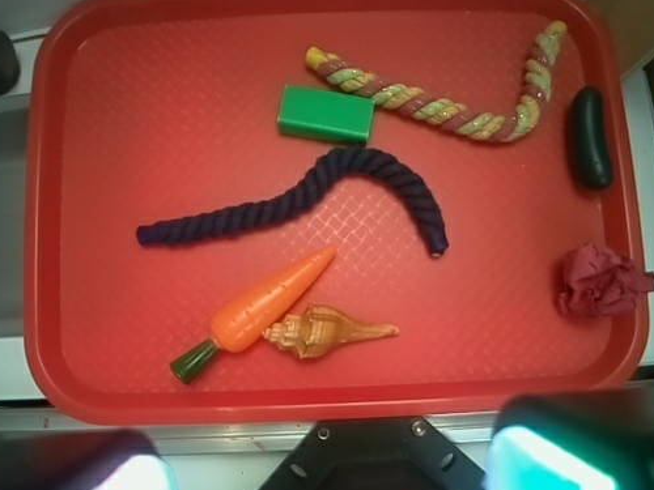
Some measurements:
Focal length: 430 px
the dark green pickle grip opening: 23 millimeters.
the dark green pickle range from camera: 282 millimeters.
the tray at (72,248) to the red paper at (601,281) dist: 346 millimeters.
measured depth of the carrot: 265 millimeters.
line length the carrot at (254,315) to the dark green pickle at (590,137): 254 millimeters.
